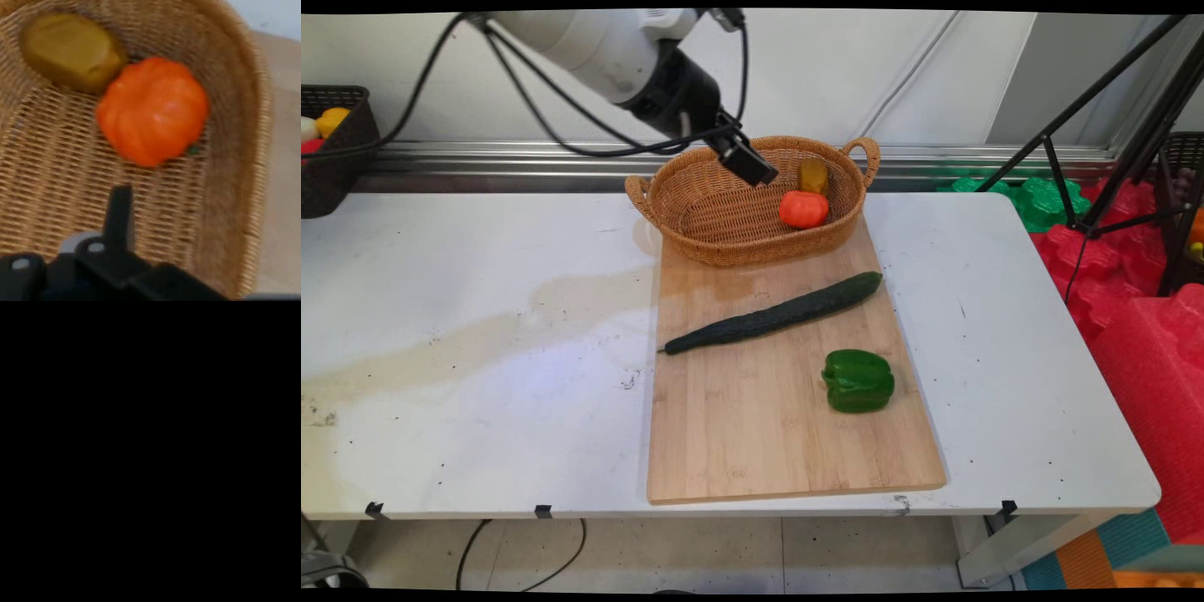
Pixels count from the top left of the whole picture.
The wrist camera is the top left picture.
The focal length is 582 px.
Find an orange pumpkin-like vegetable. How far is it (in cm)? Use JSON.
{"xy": [153, 111], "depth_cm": 39.9}
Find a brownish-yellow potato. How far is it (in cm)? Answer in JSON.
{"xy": [71, 50], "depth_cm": 43.9}
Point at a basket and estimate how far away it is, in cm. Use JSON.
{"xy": [258, 111], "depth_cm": 38.5}
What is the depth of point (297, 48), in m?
0.48
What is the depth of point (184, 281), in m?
0.11
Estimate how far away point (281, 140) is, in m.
0.45
